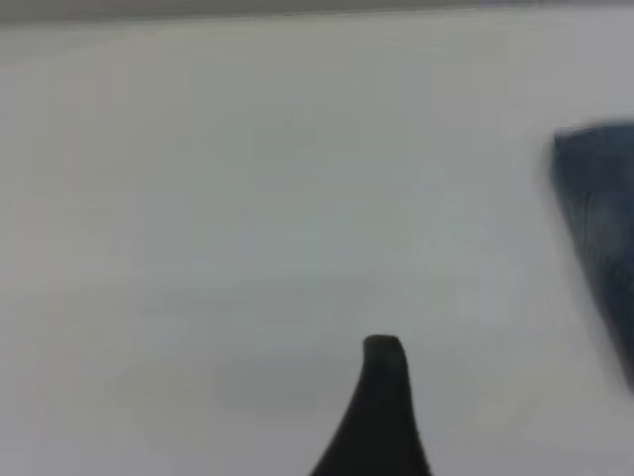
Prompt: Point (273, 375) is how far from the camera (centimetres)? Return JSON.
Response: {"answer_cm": 45.7}

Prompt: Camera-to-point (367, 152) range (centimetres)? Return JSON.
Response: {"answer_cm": 59.7}

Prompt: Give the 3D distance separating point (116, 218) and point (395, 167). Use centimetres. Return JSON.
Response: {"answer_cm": 26.3}

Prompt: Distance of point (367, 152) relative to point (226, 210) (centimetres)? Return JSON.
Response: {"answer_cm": 15.1}

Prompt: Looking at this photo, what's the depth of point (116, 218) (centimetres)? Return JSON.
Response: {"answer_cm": 55.0}

